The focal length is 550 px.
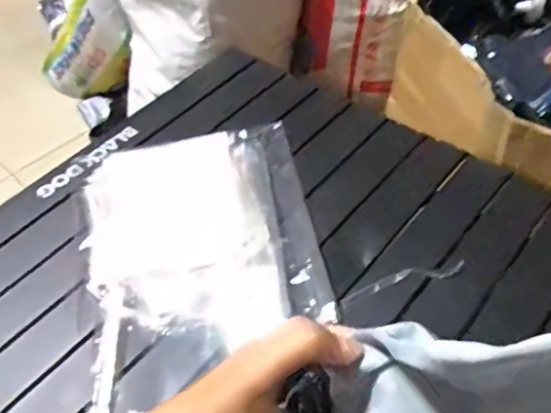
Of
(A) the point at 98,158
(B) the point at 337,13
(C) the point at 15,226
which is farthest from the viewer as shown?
(B) the point at 337,13

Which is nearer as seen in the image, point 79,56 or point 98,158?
point 98,158

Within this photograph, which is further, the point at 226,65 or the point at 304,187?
the point at 226,65

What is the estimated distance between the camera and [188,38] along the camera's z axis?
0.92 metres

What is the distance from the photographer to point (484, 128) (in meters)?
0.69

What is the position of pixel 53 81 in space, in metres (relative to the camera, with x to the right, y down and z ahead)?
(-0.606, -0.337, 1.564)

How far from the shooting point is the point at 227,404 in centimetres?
24.9

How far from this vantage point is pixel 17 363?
1.765 ft

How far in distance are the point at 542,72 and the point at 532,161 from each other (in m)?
0.20

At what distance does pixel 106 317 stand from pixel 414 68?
57.0 cm

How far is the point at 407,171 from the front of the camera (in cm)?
66.0

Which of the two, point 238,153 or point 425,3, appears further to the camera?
point 425,3

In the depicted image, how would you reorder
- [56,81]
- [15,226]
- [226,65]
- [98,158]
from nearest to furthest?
1. [15,226]
2. [98,158]
3. [226,65]
4. [56,81]

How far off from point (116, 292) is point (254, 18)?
0.59m

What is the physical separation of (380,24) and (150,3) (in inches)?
15.05

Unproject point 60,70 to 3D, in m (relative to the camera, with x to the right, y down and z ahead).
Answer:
(-0.558, -0.350, 1.494)

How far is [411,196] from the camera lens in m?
0.64

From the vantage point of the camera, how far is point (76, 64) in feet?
4.62

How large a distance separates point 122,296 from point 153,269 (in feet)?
0.14

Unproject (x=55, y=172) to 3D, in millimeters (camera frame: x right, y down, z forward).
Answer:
(-273, -40, 703)

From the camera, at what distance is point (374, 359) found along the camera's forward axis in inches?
9.76

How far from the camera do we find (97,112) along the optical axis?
1.58 meters

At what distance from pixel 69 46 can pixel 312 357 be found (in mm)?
1303
